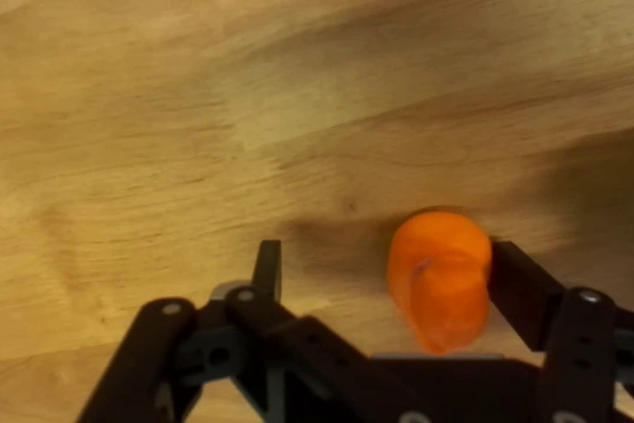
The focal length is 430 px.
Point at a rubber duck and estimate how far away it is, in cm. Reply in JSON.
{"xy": [443, 282], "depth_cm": 14.1}
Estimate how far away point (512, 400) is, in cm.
8.4
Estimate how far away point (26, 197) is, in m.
0.197
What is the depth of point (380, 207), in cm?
16.7
